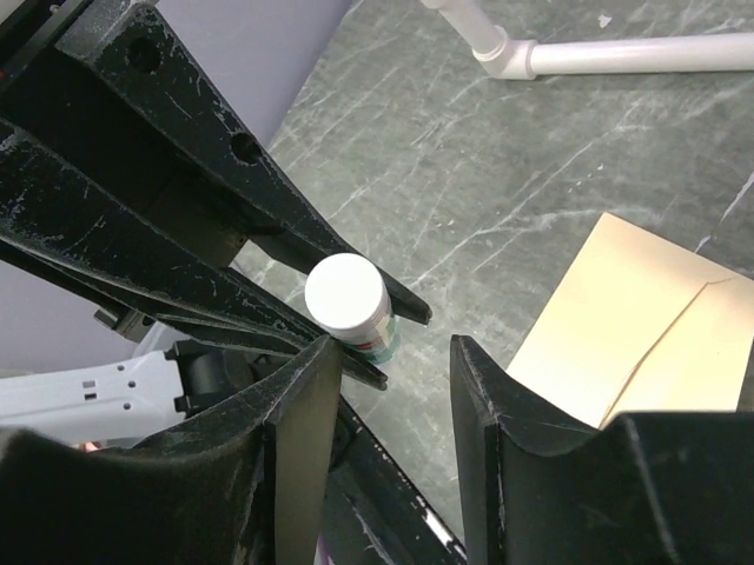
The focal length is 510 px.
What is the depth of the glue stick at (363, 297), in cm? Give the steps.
Actual span ≈ 1.8 cm
Opposite edges: (335, 335), (380, 275)
Apparent span = √((380 - 335)² + (335 - 275)²) = 75 px
Distance from the camera = focal length × actual span / apparent span = 510 × 1.8 / 75 = 12.2 cm
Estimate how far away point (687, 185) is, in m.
0.385
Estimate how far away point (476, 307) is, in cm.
46.5
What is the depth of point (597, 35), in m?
0.446
